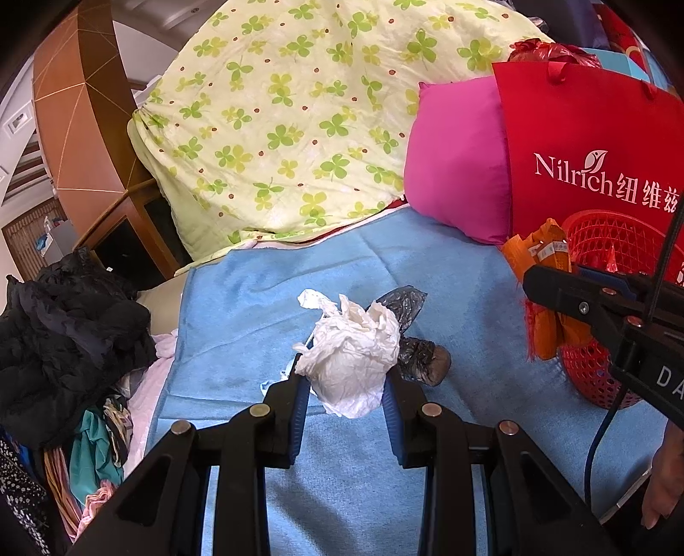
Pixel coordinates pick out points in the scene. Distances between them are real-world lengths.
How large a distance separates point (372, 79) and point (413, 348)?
30.87 inches

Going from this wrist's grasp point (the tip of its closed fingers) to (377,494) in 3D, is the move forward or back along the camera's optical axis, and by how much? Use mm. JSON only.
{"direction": "forward", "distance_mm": 70}

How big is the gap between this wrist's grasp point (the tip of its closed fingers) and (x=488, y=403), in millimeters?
202

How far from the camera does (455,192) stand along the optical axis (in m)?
0.435

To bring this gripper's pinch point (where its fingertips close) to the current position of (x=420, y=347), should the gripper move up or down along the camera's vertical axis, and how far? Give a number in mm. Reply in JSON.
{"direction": "down", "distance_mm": 24}

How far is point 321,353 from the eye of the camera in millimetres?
96

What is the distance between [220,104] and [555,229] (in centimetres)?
105.3

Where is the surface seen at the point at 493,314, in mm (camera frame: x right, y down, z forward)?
(209, 28, 315)

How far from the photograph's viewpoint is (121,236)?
28.32 inches

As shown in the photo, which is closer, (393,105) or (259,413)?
(259,413)

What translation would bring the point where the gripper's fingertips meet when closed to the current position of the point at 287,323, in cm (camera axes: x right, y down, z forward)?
(-9.6, 2.1, 33.6)

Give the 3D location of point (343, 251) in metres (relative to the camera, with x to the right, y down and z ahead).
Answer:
(0.005, -0.100, 0.618)

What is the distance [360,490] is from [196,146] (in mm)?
1076

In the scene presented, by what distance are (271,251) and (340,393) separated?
627 mm

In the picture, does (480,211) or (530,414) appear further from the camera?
(480,211)

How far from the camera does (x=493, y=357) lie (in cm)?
26.9

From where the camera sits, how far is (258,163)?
81.5 cm

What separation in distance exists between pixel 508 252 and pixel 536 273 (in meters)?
0.022

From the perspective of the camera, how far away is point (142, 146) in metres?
0.681

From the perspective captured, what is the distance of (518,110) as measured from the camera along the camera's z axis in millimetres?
226

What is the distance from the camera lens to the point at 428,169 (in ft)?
1.598

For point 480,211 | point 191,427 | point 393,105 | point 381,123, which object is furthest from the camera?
point 381,123

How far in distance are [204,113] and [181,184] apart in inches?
11.19

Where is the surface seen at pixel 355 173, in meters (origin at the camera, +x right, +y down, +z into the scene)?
(0.046, -0.401, 0.812)

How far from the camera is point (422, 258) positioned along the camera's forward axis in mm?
472

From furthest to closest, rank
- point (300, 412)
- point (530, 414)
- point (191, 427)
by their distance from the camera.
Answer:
point (530, 414)
point (300, 412)
point (191, 427)

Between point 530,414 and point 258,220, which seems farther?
point 258,220
